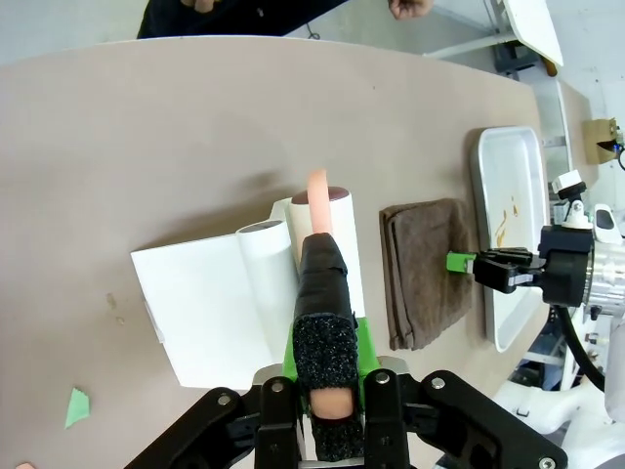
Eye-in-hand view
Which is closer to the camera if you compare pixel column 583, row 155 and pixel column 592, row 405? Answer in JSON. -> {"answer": "pixel column 592, row 405"}
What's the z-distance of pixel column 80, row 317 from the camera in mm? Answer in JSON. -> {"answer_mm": 187}
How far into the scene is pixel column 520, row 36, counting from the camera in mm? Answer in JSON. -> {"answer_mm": 728}
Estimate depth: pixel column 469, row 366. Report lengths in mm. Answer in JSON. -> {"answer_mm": 514}
